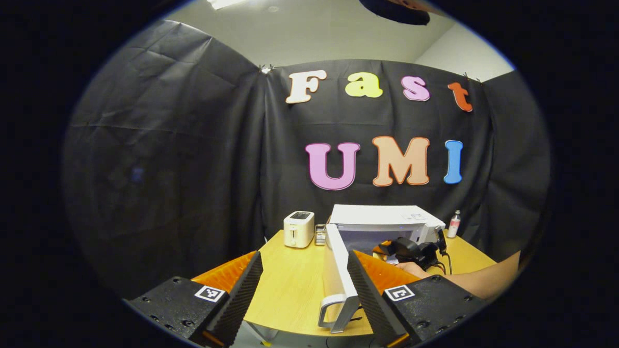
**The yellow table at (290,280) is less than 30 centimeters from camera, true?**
No.

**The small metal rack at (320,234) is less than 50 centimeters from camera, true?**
No.

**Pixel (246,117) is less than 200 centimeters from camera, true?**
Yes.

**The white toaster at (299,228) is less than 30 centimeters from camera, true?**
No.

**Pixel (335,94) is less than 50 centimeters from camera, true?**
No.

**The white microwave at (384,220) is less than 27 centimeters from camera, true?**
No.

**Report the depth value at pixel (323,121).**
About 93.6 centimeters.

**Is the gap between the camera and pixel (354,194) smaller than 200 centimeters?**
Yes.

